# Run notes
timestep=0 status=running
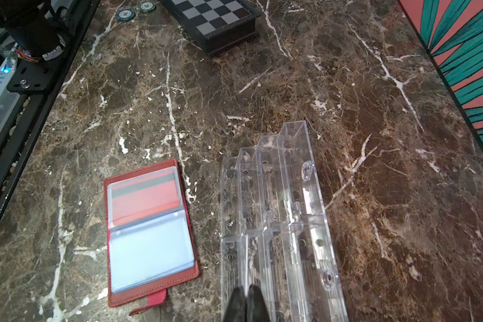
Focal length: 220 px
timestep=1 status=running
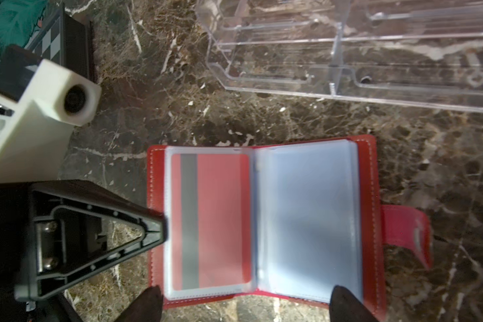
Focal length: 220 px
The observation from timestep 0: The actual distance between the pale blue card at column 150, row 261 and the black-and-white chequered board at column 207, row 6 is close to 45 cm.
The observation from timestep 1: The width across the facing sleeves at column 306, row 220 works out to 7 cm.
